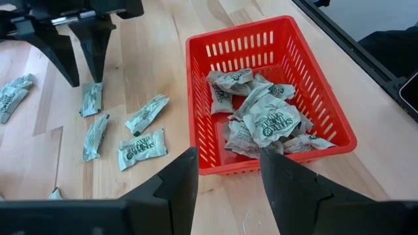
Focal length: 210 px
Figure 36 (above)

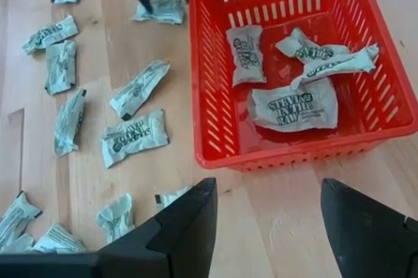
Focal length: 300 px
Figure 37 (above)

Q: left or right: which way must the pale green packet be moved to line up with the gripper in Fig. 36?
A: right
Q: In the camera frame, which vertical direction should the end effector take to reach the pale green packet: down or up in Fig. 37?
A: up
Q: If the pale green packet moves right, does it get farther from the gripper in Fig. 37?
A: no
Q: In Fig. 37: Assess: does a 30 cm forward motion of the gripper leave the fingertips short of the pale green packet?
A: no
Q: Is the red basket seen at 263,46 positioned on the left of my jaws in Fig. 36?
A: no
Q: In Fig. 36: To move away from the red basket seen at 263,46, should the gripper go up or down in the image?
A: down
